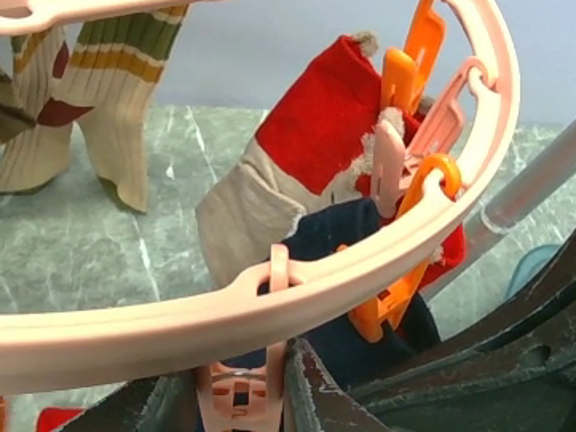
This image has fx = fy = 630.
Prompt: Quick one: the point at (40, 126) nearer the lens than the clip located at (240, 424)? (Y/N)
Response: N

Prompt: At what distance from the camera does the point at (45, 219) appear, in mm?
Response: 574

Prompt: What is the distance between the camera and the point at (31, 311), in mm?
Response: 526

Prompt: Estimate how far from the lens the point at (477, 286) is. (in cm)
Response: 71.2

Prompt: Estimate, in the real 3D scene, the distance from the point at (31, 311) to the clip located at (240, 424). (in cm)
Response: 43.4

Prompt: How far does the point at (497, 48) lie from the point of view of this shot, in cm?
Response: 20.9

